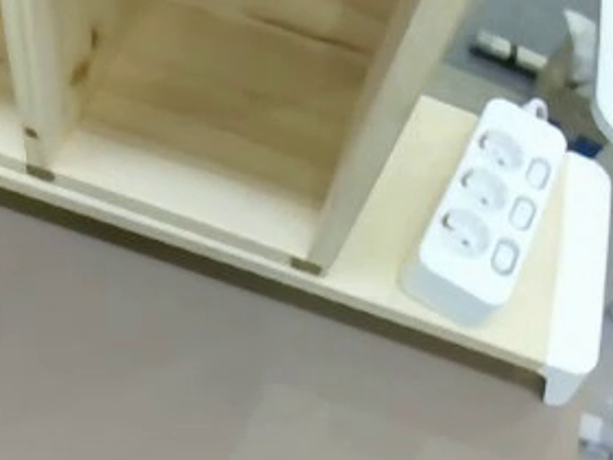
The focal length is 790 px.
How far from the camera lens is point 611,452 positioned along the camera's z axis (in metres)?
1.572

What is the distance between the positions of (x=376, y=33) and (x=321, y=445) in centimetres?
29.9

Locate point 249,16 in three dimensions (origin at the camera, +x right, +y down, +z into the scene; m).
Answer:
(-0.042, -0.165, 0.592)

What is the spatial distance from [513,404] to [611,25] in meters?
0.503

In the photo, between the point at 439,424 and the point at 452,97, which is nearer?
the point at 439,424

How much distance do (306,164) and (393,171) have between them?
0.074 m

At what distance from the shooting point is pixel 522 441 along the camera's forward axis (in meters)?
0.555

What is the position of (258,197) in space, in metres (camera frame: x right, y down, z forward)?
(-0.032, -0.022, 0.530)

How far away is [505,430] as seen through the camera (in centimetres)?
55.6

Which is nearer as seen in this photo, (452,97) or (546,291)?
(546,291)

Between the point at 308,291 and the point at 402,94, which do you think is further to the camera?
the point at 308,291

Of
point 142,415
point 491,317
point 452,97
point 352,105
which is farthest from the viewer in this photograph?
point 452,97

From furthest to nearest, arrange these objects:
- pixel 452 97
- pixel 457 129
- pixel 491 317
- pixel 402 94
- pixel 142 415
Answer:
pixel 452 97 > pixel 457 129 > pixel 491 317 > pixel 142 415 > pixel 402 94

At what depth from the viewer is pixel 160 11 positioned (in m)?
0.590

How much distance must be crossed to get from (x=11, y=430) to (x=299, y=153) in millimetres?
272

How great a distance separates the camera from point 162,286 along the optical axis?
0.556 metres

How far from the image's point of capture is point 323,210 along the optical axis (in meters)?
0.482

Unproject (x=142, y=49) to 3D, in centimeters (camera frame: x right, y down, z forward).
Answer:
(-12.0, -13.6, 57.2)

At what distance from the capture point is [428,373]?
0.565m

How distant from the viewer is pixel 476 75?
1996 millimetres

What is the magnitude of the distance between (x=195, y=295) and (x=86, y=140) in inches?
5.27

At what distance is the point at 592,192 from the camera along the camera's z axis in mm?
621

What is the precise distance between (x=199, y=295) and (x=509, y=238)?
221 millimetres
